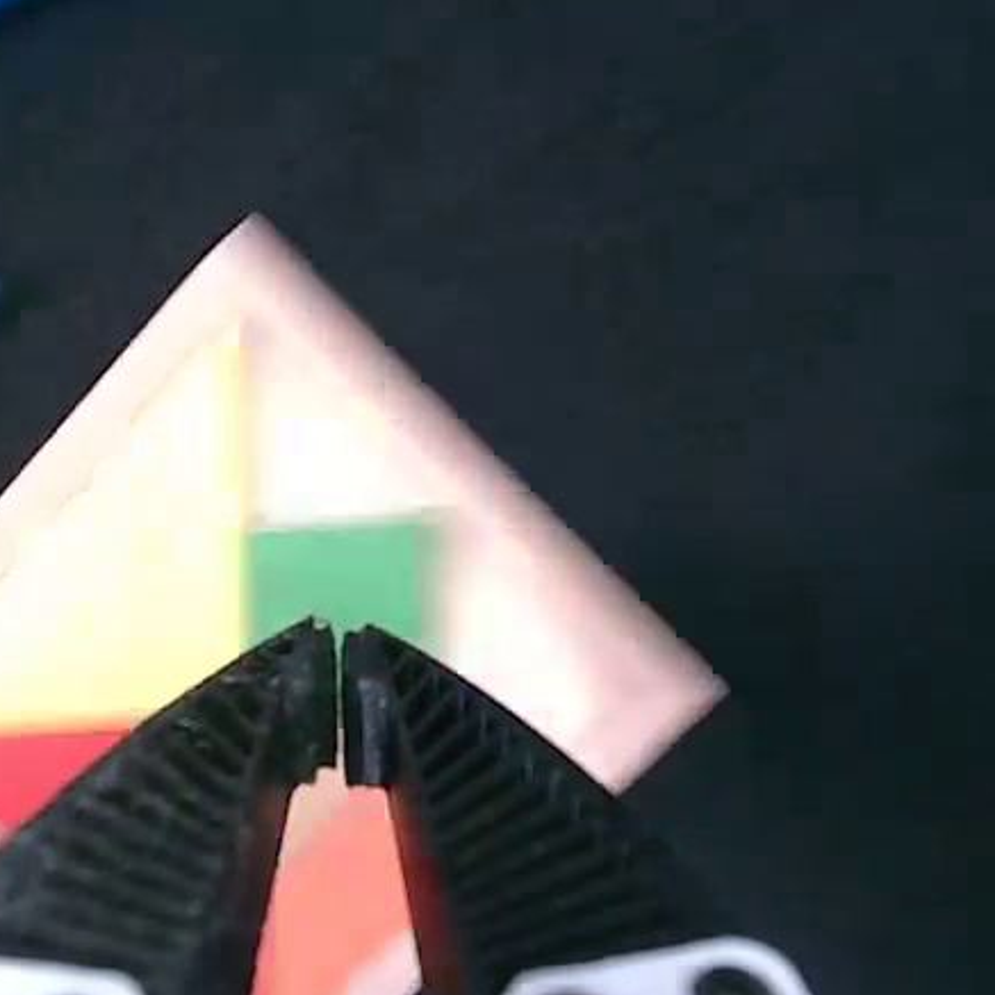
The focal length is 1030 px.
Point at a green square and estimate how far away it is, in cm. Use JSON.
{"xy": [354, 574], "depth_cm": 19.0}
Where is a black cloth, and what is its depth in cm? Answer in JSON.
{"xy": [768, 265], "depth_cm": 18.2}
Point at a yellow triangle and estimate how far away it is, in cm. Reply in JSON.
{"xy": [114, 613], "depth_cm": 18.8}
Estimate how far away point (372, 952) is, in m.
0.20
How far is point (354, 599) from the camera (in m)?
0.19
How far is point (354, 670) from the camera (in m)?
0.12
